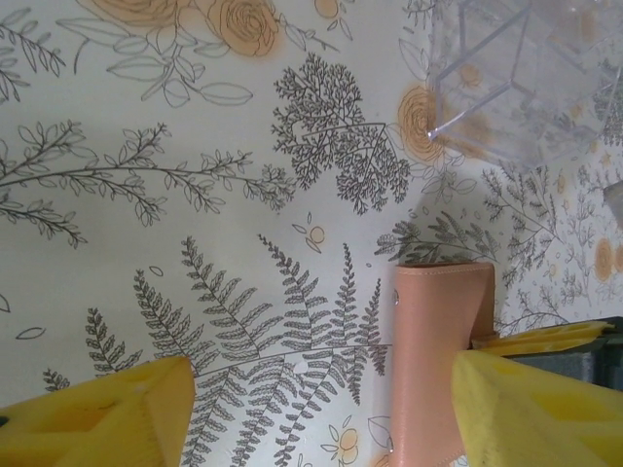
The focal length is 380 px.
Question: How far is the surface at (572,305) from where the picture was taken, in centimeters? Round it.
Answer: 31 centimeters

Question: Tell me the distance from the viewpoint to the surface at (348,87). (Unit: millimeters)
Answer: 176 millimeters

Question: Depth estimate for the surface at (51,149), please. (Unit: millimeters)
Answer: 113 millimeters

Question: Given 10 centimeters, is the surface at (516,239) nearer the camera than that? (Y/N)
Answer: N

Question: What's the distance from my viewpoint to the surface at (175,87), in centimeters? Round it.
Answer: 13 centimeters

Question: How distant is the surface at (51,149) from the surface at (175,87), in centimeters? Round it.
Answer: 4 centimeters

